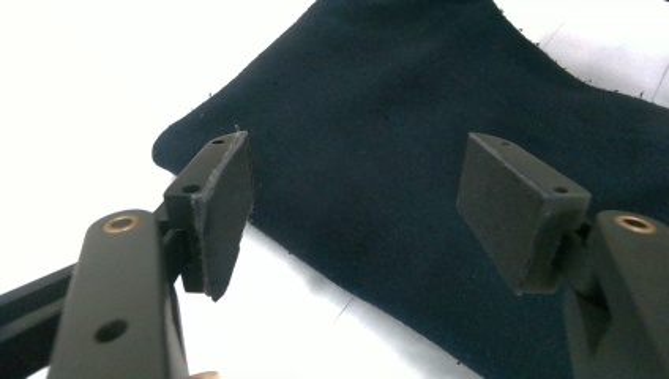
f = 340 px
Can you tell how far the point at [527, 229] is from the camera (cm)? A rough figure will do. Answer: 8 cm.
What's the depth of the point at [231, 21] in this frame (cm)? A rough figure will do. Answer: 28 cm.
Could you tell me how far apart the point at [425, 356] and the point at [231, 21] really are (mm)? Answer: 279 mm.
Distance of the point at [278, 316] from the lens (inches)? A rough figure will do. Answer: 7 in.
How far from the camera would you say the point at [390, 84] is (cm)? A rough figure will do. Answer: 23 cm.
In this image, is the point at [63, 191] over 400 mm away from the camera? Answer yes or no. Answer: No.
